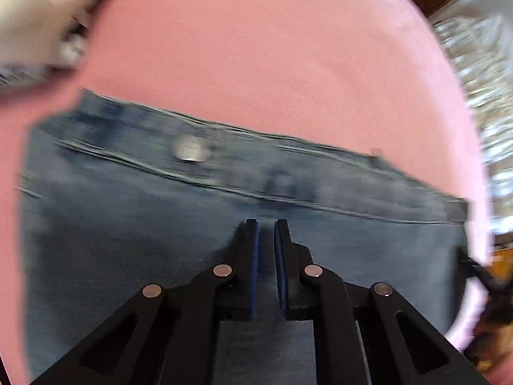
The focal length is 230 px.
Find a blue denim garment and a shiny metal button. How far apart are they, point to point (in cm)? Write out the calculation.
Blue denim garment: at (117, 216), depth ≈ 8.4 cm
Shiny metal button: at (188, 148), depth ≈ 10.4 cm
Difference in the image plane ≈ 4.3 cm
Depth difference = 10.4 - 8.4 = 2.0 cm
Distance = √(difference in the image plane² + depth difference²) = √(4.3² + 2.0²) = 4.7 cm
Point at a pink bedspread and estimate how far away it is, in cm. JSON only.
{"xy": [254, 25], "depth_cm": 16.7}
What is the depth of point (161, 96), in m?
0.120
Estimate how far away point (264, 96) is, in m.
0.148
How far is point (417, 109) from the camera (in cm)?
23.9
